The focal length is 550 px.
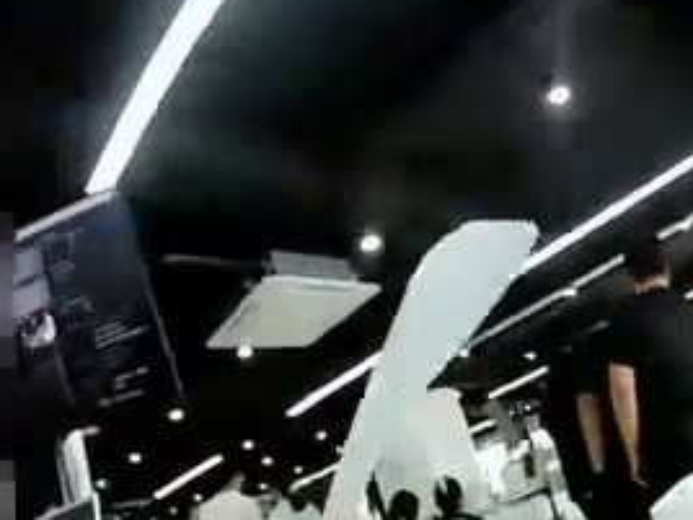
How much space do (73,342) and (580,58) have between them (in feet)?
9.595

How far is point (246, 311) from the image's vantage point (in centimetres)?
334.8

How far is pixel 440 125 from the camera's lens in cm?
298.1

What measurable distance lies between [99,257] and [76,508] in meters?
0.386

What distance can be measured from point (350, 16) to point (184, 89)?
78.2 cm

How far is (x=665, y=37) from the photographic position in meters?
2.611

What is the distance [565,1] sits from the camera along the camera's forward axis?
2371 mm

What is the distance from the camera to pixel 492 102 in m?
2.918

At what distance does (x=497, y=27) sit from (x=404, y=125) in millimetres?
762

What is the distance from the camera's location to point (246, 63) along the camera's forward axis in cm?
229.2

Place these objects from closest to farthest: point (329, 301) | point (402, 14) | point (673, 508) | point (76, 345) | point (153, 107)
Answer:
1. point (673, 508)
2. point (76, 345)
3. point (153, 107)
4. point (402, 14)
5. point (329, 301)

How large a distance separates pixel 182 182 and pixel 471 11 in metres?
1.673

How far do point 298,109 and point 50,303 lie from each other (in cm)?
203.3

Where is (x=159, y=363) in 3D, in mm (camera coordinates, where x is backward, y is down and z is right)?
(-755, 145, -274)

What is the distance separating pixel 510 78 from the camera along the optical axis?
9.131ft

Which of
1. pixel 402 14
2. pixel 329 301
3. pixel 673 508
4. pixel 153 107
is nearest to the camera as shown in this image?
pixel 673 508

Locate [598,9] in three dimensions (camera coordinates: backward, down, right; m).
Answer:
(-2.424, -1.389, 1.306)

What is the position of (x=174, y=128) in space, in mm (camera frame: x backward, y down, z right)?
(-2444, -654, -777)

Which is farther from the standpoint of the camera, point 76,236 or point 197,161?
point 197,161

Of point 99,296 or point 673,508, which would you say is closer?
point 673,508

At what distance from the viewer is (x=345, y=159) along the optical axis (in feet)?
9.866

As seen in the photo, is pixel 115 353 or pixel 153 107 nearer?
pixel 115 353

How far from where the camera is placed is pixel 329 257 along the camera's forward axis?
3.610m
